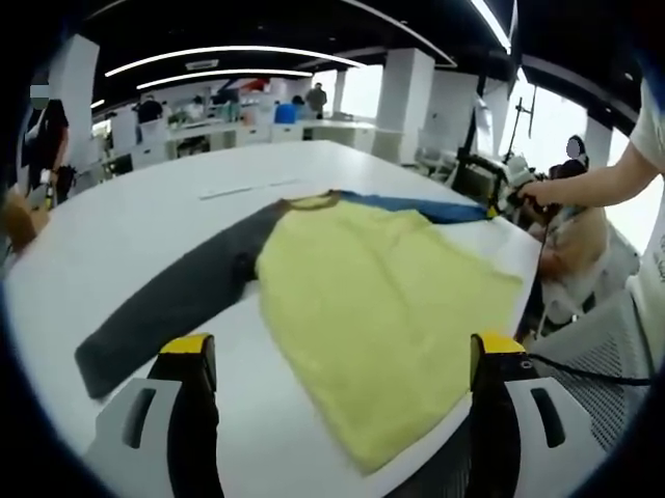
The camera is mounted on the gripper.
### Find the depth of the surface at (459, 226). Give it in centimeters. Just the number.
45.2

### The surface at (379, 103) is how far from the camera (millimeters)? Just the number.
3897

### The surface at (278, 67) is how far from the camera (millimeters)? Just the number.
4796

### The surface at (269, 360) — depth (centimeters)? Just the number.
17.2

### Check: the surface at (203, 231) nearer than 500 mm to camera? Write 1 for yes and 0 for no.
1

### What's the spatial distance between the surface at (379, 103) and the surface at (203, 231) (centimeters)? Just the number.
474.0

